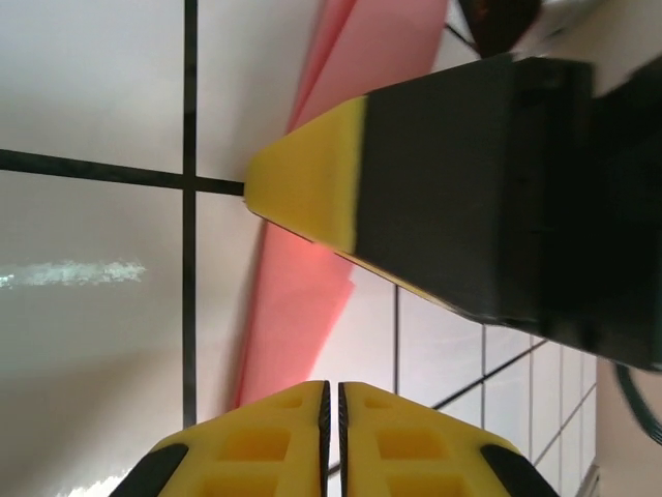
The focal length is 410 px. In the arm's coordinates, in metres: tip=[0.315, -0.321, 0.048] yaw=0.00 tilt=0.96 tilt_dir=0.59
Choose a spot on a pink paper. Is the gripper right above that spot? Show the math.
Pink paper: pixel (300, 300)
Spot straight below the gripper: (232, 369)
Error right in the picture: about 0.026 m
Error up in the picture: about 0.018 m
Picture right, in the arm's axes = (cos(yaw), sin(yaw)) = (cos(0.00), sin(0.00)) = (1.000, 0.000)
Picture up, in the arm's axes = (-sin(yaw), cos(yaw)) = (0.000, 1.000)
Move = error right * picture right + error up * picture up = 0.026 * (1.000, 0.000) + 0.018 * (0.000, 1.000) = (0.026, 0.018) m
New position = tip + move = (0.315, -0.321) + (0.026, 0.018) = (0.341, -0.303) m
Distance to move = sqrt(0.026^2 + 0.018^2) = 0.032 m
Lined up (within 0.02 m)? 0.032 >= 0.02, so no
